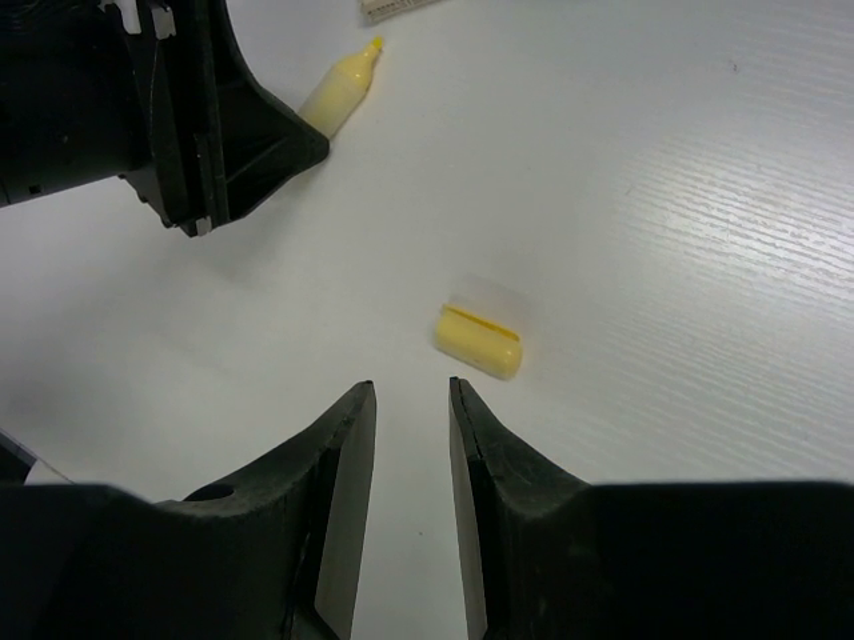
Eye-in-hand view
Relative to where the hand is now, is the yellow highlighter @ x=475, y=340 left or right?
right
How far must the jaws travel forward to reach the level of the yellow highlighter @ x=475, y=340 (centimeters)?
6.8
